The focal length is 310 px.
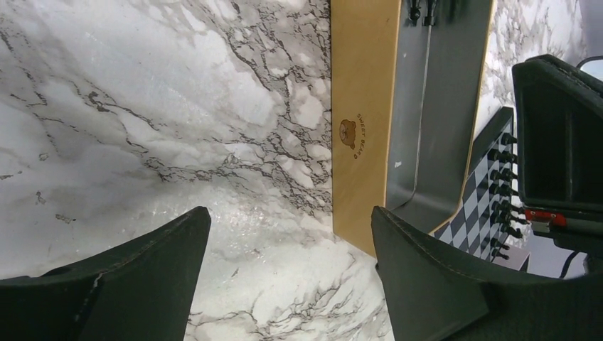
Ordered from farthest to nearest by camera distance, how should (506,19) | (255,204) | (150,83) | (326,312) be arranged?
1. (506,19)
2. (326,312)
3. (255,204)
4. (150,83)

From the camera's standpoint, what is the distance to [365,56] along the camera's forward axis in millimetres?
180

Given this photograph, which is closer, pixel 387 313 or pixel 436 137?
pixel 436 137

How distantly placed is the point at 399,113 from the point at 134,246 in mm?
231

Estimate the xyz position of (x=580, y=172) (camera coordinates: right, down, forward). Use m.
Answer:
(0.147, -0.001, 0.162)

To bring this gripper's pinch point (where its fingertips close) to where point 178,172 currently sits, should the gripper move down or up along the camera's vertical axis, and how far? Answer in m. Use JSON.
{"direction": "up", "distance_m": 0.020}

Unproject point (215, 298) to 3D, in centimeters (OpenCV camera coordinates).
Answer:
(-5.8, 8.1, 19.8)

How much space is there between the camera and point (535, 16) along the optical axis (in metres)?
0.400

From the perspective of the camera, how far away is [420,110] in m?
0.286

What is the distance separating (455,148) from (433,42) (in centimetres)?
9.5

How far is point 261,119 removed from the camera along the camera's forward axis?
0.183 metres

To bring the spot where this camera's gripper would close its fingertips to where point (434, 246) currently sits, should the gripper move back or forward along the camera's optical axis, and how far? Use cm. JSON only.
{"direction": "back", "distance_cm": 5.5}

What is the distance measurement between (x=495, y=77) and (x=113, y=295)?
43.5 cm

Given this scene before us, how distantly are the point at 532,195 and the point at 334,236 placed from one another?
141 millimetres

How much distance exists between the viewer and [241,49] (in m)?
0.164

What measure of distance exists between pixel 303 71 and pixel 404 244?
0.131m

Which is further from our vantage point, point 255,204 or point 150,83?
point 255,204

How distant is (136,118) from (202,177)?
0.147 feet

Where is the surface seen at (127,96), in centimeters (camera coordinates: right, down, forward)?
(-7.9, -3.5, 13.6)

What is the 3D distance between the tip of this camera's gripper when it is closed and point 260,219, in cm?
6.0

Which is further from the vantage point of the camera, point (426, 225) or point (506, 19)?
point (506, 19)

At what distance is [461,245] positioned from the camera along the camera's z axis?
0.413 meters

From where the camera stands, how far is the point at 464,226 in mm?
400

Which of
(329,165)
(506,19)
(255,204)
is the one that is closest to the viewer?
(255,204)

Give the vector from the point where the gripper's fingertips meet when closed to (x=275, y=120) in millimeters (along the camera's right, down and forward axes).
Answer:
(-11, -52, 41)

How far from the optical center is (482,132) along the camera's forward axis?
0.388m

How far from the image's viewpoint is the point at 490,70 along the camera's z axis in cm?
36.0
